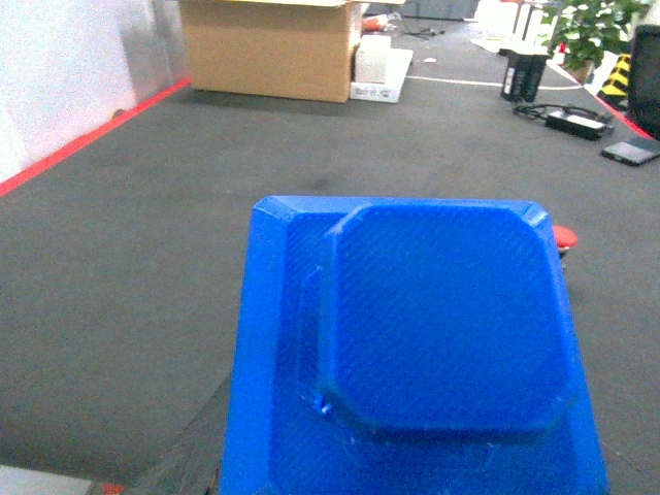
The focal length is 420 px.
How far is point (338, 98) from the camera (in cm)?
115.4
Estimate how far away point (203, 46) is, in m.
1.116
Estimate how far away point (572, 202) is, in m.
0.761
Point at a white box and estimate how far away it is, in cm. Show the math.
Location: (372, 56)
Endpoints: (355, 58), (388, 59)
Span in the image = sqrt((388 - 355)^2 + (59 - 58)^2) = 33 px
Real span ≈ 9.0 cm
Depth = focal length * real span / span in the image = 420 * 9.0 / 33 = 114.5 cm
